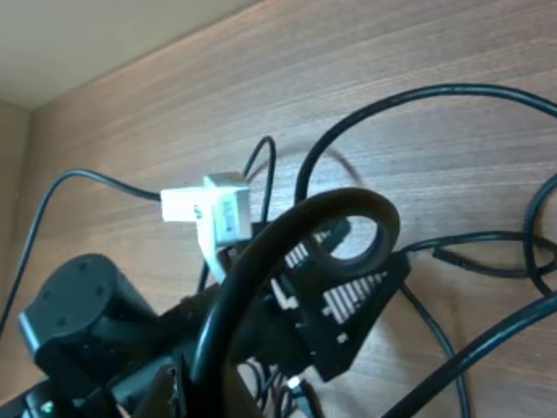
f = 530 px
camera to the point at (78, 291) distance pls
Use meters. About 0.291 meters.
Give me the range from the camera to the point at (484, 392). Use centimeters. Close to 39.4 centimeters.
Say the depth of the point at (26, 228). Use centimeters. It's roughly 95.7 centimeters from the lens.
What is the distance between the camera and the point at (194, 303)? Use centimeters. That's 35.2 centimeters.
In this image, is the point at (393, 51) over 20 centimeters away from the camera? yes
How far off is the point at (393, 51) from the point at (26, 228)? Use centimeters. Estimated: 77.2 centimeters.
